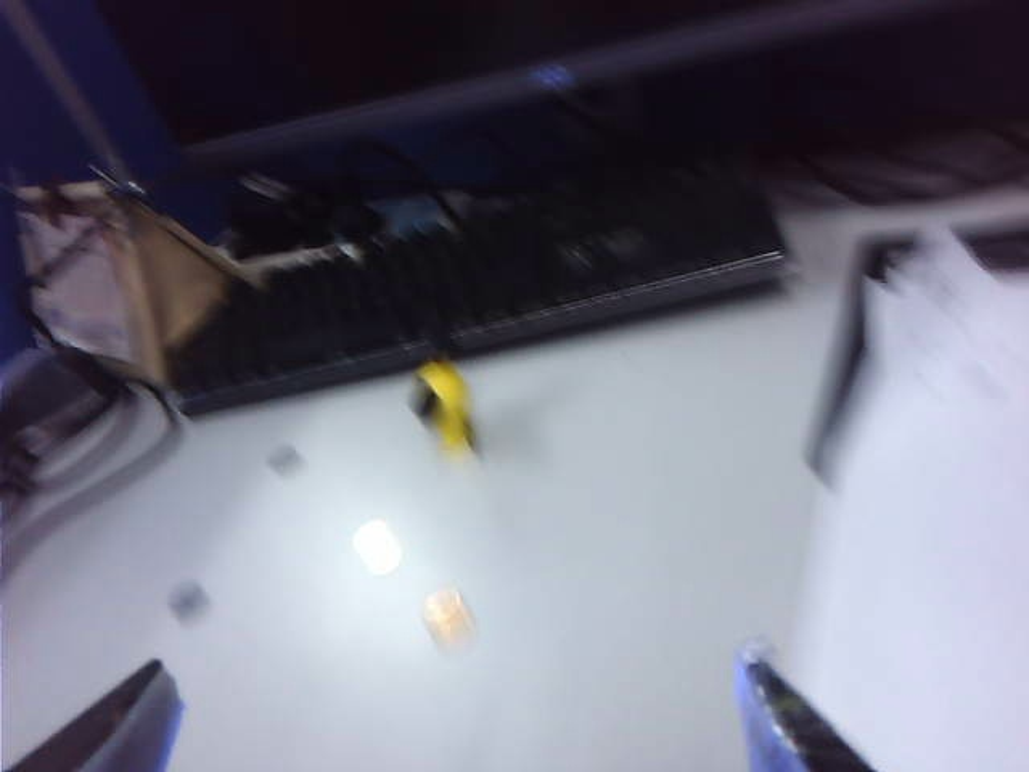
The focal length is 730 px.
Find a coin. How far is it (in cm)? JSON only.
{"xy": [449, 618], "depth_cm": 32.8}
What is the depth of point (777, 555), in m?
0.304
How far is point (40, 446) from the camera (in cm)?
55.0
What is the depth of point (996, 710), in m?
0.236
